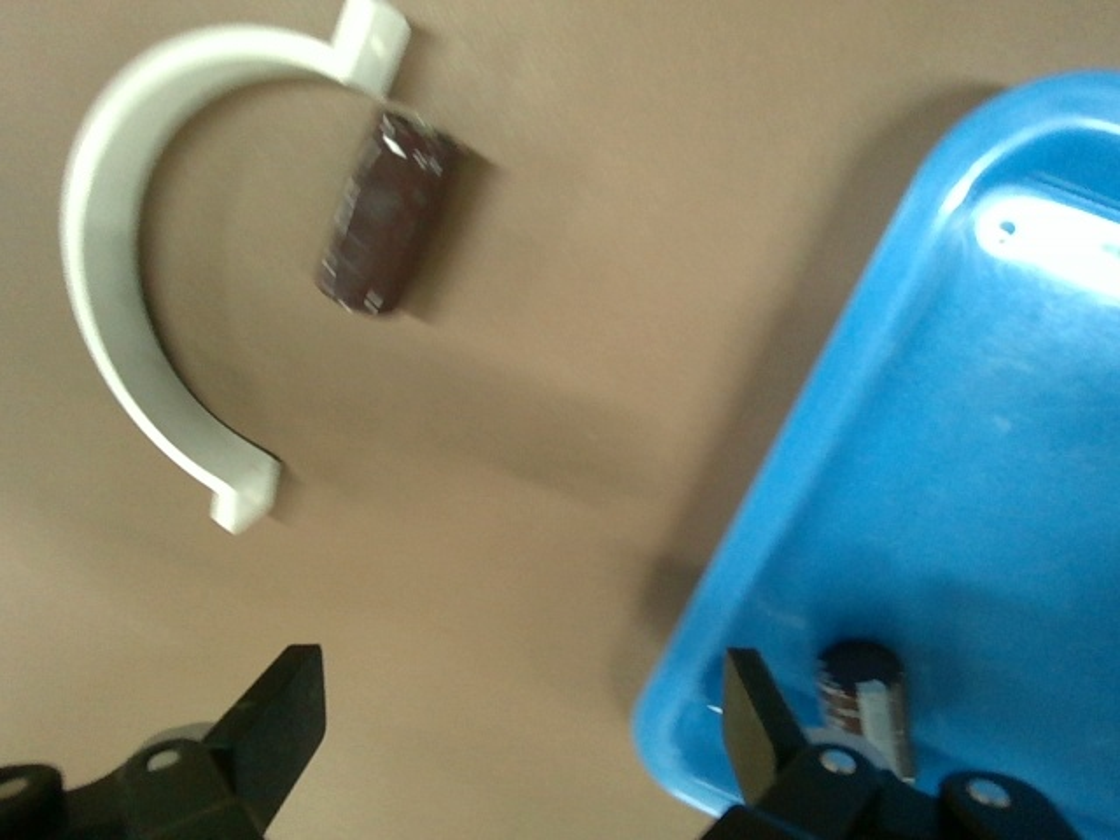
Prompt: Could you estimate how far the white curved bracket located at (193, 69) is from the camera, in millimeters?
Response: 219 mm.

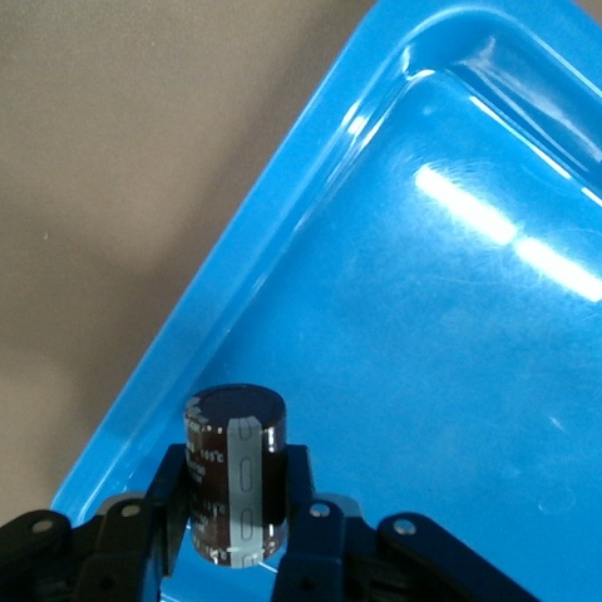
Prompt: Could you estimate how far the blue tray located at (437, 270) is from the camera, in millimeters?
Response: 183 mm.

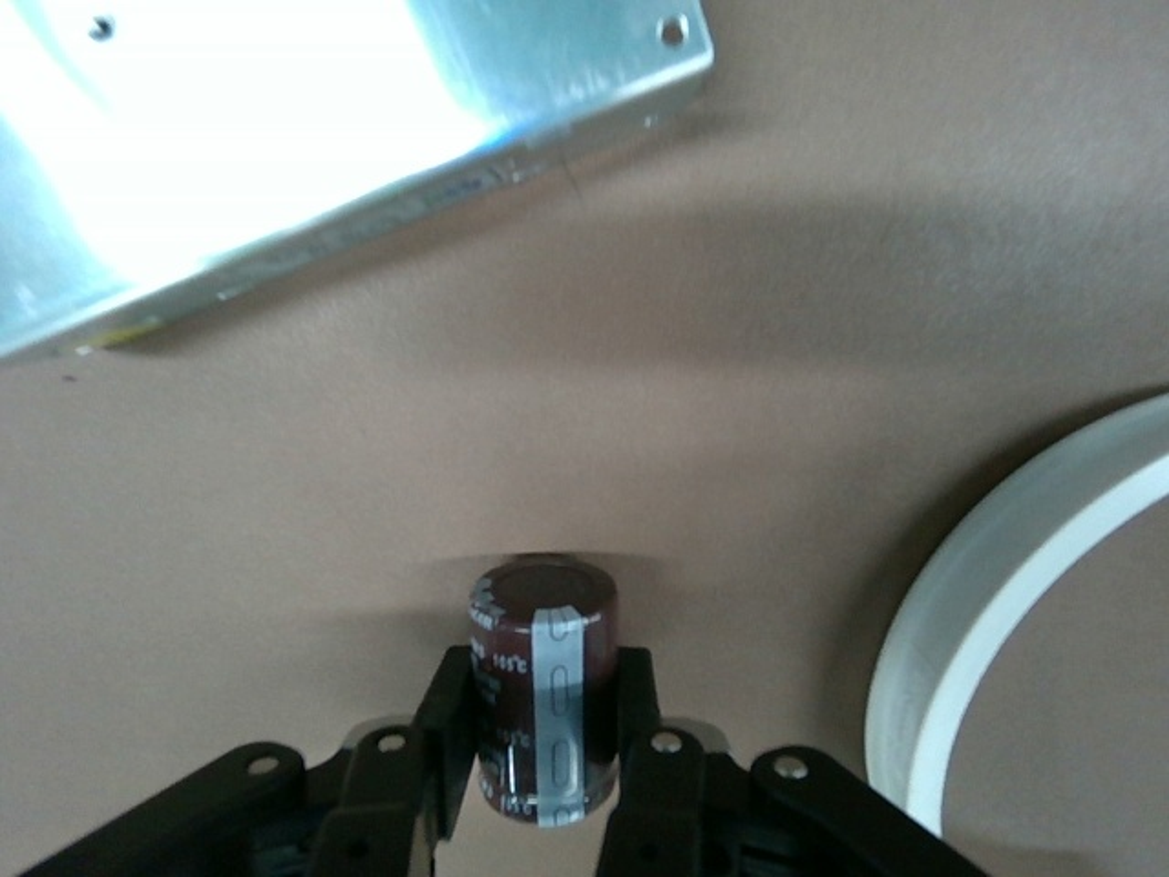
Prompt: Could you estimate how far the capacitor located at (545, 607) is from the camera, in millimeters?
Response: 138 mm.

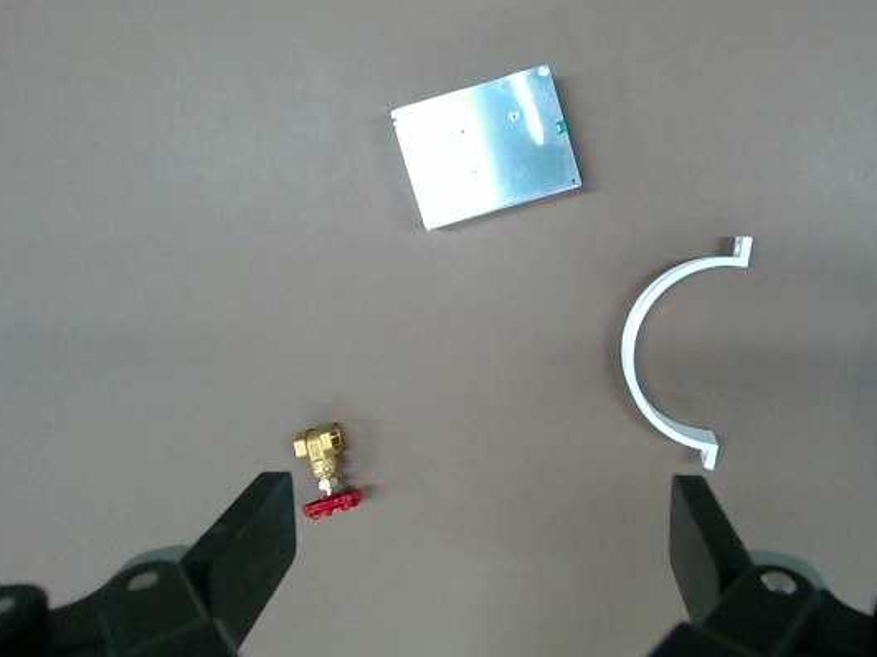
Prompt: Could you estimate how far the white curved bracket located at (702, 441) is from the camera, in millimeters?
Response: 542 mm.

